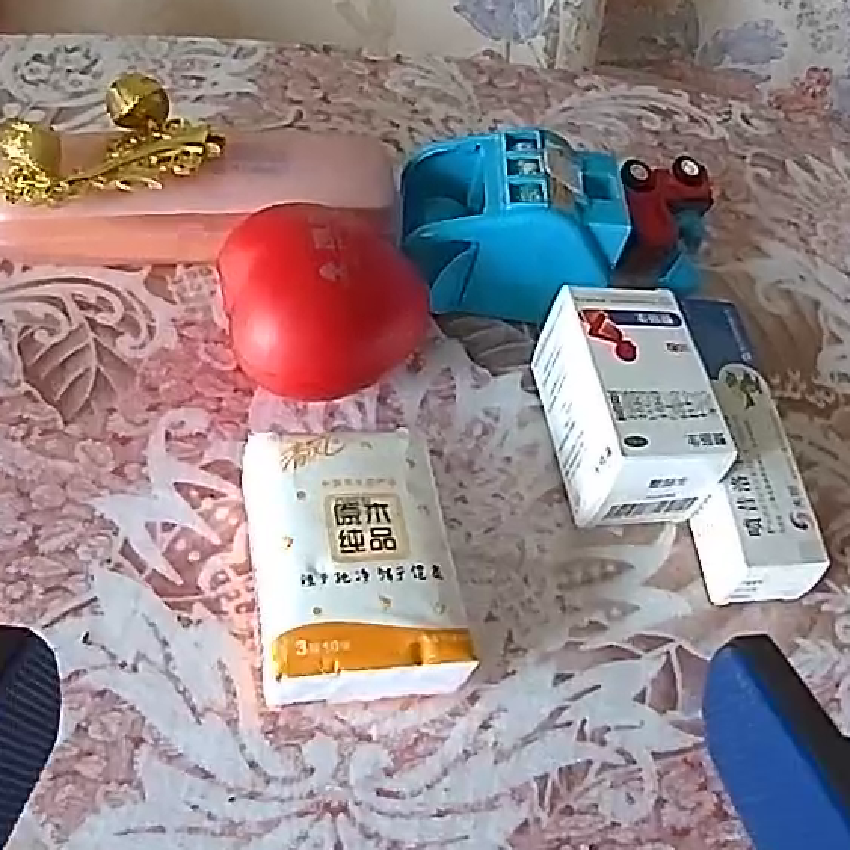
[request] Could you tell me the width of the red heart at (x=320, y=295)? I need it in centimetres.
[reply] 6.3 centimetres
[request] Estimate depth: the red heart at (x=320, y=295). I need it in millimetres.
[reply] 265 millimetres
